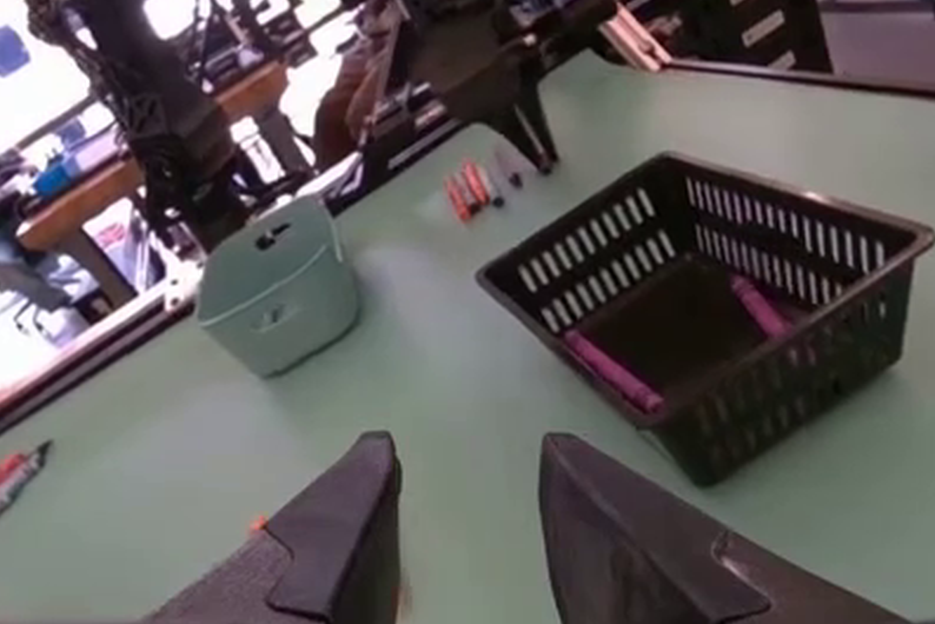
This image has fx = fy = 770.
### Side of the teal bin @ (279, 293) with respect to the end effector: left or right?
left

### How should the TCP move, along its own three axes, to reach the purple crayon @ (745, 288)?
Right: 14.2cm / down: 3.8cm / forward: 22.8cm

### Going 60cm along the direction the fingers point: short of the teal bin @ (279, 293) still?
No

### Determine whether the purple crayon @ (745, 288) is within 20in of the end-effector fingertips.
Yes

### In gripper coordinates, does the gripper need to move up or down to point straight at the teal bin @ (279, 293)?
Down

